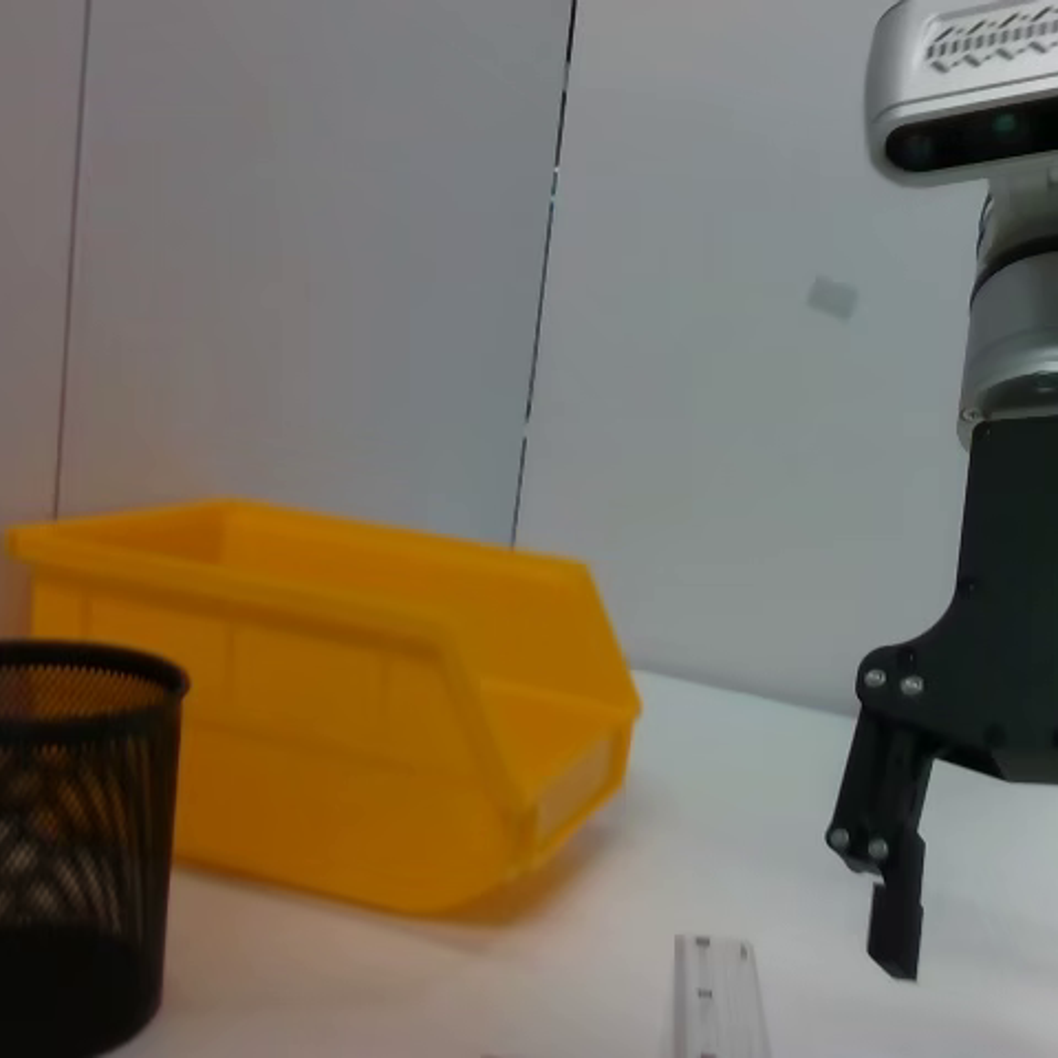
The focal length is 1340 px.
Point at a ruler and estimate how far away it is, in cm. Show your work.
Position in the image: (728, 1006)
Endpoints: (673, 996), (761, 996)
Span in pixels = 761 - 673 = 88 px
Real span ~ 3.1 cm
Depth = focal length * real span / span in pixels = 1340 * 3.1 / 88 = 47.2 cm
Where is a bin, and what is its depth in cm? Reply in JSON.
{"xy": [320, 728], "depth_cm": 49.0}
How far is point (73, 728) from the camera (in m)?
0.362
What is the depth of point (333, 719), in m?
0.488
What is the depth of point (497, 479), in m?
0.904
